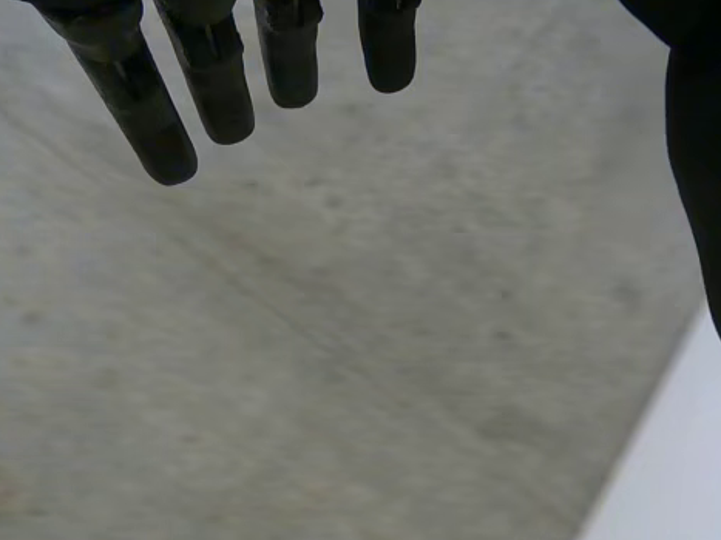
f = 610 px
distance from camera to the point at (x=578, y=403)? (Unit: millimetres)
535 millimetres
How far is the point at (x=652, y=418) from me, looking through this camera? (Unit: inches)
20.2 inches
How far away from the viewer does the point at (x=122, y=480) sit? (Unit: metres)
0.485 metres
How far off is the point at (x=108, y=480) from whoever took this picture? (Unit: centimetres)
48.4 centimetres
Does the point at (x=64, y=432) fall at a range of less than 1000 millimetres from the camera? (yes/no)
yes
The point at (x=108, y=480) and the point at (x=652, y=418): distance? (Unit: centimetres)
46.1 centimetres
